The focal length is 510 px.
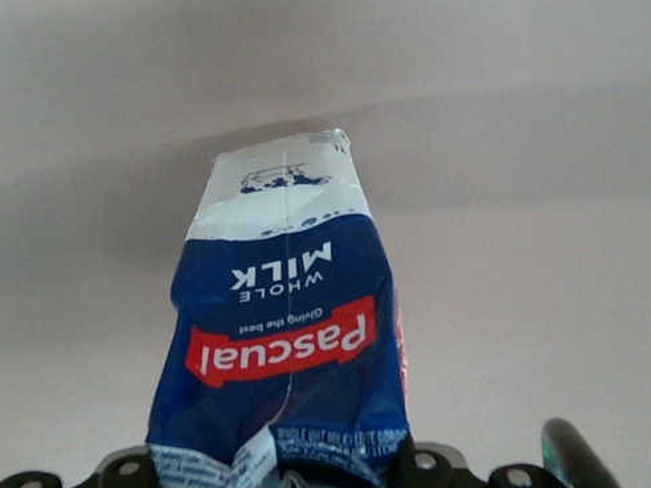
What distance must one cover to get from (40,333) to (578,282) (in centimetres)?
43.9

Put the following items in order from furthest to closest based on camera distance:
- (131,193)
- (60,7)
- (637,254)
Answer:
(637,254)
(131,193)
(60,7)

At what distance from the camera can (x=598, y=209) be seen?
1.199ft

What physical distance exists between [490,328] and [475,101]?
0.191m

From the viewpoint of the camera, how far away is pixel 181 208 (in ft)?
1.200

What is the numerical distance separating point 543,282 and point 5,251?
41.3cm

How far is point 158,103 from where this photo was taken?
32.7 centimetres

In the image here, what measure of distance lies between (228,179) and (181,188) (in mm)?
129

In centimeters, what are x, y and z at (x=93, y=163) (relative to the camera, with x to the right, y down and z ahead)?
(-16.0, -5.6, 34.8)

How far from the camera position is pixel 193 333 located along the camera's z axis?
0.144 meters

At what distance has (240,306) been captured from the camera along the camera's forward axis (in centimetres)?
15.1

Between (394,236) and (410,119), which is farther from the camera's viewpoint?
(394,236)

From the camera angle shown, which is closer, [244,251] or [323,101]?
[244,251]

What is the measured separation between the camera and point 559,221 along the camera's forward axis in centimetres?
37.1

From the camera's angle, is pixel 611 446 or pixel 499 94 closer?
pixel 499 94

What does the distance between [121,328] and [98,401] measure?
9.3 centimetres

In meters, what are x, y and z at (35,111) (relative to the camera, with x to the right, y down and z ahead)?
(-0.190, -0.087, 0.330)

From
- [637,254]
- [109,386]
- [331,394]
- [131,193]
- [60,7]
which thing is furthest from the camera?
[109,386]

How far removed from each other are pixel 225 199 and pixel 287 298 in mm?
83

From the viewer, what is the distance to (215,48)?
1.015 ft

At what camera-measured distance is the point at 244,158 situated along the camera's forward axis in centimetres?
26.9

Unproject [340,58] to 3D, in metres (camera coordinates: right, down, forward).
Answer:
(0.009, -0.114, 0.313)

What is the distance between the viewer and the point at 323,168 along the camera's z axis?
0.746 ft
